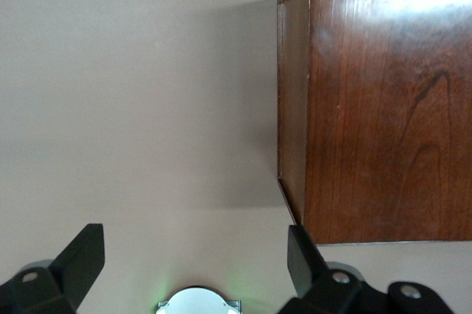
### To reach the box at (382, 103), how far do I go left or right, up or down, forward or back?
Right by 21.0 cm, up by 6.7 cm, forward by 21.6 cm.

